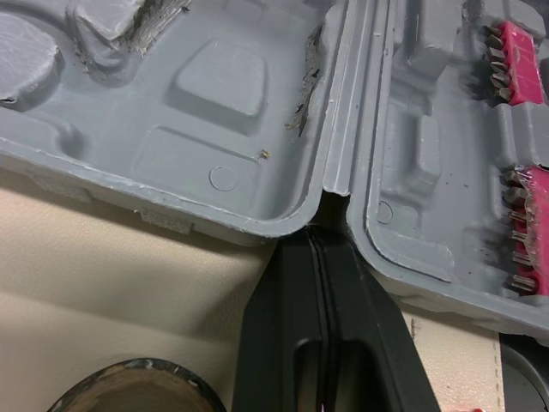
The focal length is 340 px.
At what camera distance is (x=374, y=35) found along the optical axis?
4.58 inches

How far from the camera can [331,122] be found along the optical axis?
0.098 metres

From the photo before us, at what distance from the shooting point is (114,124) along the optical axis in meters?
0.090

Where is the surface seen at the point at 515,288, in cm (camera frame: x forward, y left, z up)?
(10.1, -7.1, -2.4)

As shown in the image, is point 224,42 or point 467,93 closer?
point 224,42

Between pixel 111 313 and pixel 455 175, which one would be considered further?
pixel 455 175

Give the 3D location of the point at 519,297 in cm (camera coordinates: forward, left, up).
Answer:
(9.9, -7.1, -2.6)

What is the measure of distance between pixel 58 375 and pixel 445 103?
147 millimetres

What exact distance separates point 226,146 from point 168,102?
0.021 m

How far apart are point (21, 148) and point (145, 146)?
28 mm

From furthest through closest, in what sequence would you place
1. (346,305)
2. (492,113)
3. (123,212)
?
(492,113) > (123,212) > (346,305)

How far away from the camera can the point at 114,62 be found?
0.301 feet

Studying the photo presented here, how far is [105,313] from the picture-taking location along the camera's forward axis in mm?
76

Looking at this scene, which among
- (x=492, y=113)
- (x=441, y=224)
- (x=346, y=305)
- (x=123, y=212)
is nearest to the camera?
(x=346, y=305)

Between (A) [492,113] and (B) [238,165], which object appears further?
(A) [492,113]

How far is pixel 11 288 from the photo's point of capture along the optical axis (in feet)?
0.239

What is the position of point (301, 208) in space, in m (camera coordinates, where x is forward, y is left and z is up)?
(0.080, -0.006, 0.000)

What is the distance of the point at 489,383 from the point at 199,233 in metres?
0.091

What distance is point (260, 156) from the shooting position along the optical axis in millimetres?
96

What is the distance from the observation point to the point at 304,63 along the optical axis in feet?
0.373

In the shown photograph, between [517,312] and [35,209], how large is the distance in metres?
0.125

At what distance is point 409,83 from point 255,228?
0.091 m

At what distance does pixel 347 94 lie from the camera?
104 mm
